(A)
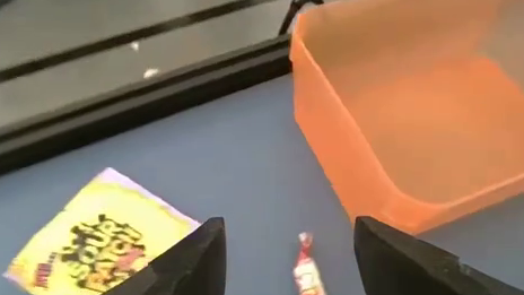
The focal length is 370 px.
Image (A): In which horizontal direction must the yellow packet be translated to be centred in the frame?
right

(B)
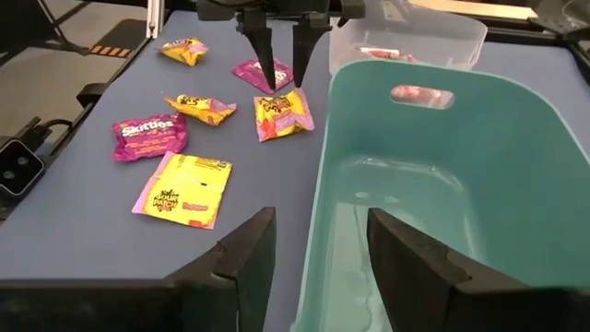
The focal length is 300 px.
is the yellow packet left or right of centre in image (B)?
left

